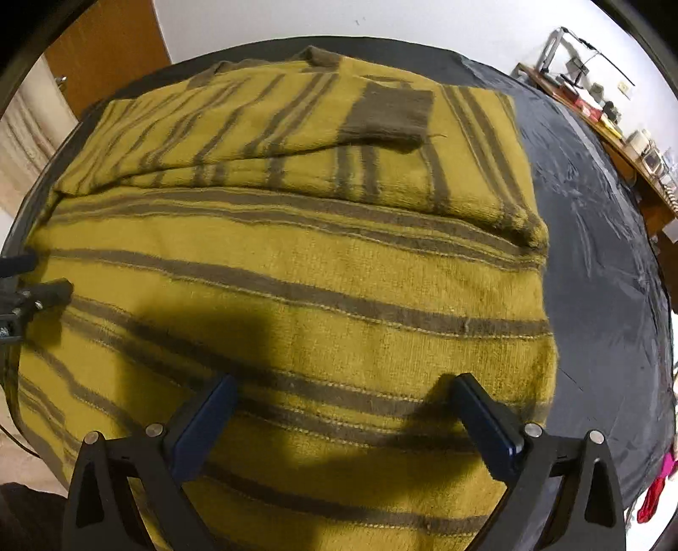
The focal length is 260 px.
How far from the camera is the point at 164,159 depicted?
0.184 meters

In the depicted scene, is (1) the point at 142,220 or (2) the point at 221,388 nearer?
(2) the point at 221,388

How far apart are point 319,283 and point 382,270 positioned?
3.8 cm

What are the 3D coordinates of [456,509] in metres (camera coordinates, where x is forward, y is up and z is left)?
(0.108, -0.127, -0.068)

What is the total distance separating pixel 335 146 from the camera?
188 mm

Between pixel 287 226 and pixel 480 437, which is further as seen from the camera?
pixel 287 226

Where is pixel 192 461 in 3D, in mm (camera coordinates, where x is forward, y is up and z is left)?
(64, -55, 50)

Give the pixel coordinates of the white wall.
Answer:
(381, 21)

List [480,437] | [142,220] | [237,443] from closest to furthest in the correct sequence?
[480,437] < [237,443] < [142,220]

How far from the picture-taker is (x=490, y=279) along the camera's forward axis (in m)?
0.155

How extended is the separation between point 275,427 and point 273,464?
0.076 ft

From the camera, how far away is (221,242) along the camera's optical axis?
0.164 meters

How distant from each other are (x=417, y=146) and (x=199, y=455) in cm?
24.2

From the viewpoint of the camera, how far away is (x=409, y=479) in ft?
0.392

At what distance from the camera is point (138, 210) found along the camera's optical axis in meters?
0.176

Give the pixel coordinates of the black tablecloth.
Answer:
(593, 254)

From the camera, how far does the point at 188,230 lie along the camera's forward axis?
0.167 metres

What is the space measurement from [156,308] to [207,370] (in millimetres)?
61

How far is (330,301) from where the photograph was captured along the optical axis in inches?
5.93
